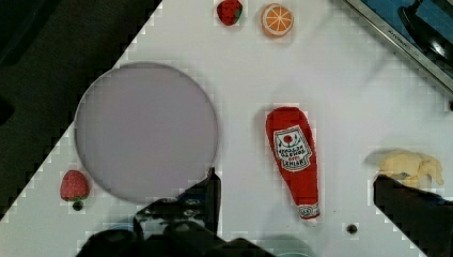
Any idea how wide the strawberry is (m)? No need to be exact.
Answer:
0.04 m
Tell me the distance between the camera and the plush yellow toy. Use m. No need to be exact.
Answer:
0.50 m
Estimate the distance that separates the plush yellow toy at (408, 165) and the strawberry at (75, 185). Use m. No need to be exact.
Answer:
0.51 m
